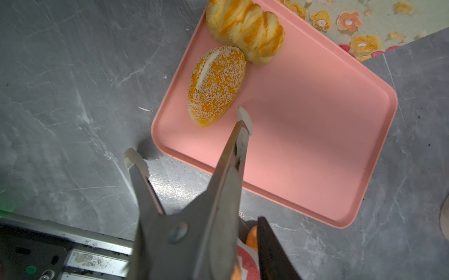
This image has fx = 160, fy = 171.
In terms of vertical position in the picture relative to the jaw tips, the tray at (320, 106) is further up.
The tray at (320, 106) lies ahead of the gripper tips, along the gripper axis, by 21 cm.
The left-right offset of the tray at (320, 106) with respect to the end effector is 15 cm to the right.
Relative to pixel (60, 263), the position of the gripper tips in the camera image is higher.
